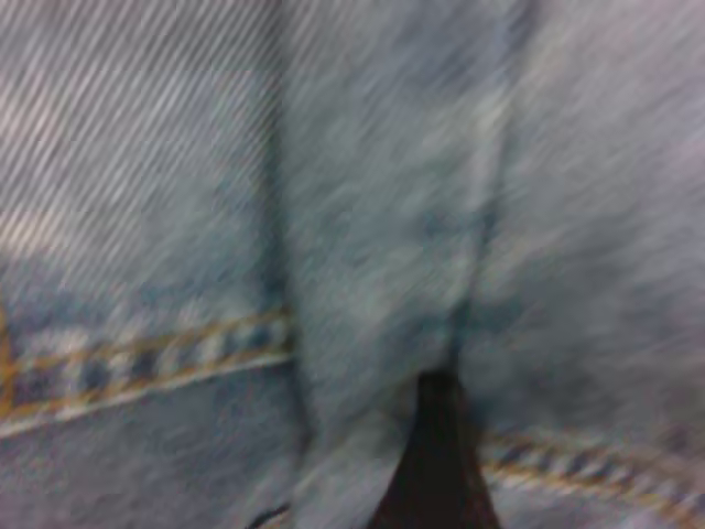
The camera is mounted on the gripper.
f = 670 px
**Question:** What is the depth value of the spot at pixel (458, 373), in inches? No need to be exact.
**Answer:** 5 in or so.

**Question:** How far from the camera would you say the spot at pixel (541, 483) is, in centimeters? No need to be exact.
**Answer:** Its depth is about 12 cm.

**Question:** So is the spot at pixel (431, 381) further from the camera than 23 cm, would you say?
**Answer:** No.

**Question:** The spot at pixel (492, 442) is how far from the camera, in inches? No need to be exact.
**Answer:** Estimated at 5 in.

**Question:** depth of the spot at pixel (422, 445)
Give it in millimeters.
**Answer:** 98 mm or so.

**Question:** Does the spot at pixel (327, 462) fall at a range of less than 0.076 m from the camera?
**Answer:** No.

